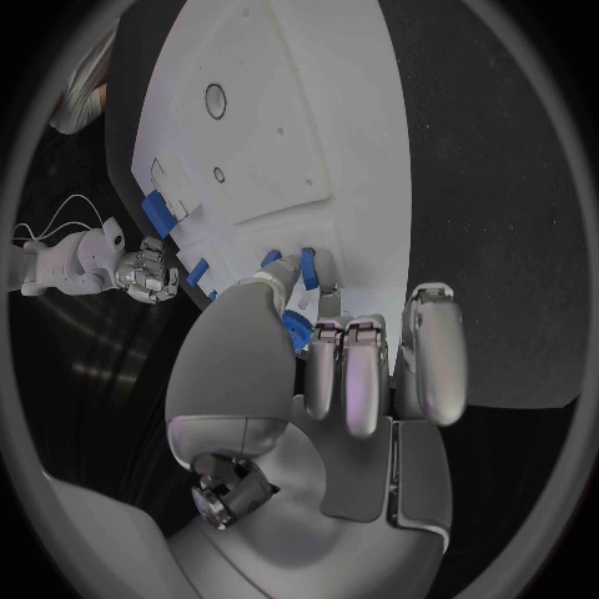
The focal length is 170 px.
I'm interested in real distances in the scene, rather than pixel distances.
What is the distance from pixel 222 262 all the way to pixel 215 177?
0.394 feet

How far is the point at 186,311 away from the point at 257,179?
4.203ft

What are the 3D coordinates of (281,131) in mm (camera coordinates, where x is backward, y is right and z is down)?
(-82, -11, -79)

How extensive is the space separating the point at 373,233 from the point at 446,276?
0.065m

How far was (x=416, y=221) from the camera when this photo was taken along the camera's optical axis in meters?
0.092

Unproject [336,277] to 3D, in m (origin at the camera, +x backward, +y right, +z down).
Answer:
(-0.137, 0.029, -0.015)

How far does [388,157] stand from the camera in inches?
2.87

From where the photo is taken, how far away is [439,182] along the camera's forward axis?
0.069 m

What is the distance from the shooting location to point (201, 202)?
167 mm

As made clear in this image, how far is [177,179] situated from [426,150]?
0.716 feet

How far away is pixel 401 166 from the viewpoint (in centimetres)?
7.3

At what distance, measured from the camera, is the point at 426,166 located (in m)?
0.068

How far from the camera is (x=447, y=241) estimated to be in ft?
0.286

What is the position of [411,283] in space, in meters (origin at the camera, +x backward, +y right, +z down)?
(-0.124, 0.091, -0.011)

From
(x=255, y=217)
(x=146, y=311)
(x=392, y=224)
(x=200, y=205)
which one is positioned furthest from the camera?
(x=146, y=311)

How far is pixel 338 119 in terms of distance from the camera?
71mm

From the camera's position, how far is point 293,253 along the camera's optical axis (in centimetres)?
14.7

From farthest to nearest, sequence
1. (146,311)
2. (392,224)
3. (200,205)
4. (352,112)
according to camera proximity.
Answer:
1. (146,311)
2. (200,205)
3. (392,224)
4. (352,112)

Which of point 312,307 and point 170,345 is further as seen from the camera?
point 170,345

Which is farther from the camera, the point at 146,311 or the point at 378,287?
the point at 146,311

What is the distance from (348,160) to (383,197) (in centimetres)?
2.7

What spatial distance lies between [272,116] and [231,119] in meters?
0.033

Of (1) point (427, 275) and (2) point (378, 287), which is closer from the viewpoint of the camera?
(1) point (427, 275)
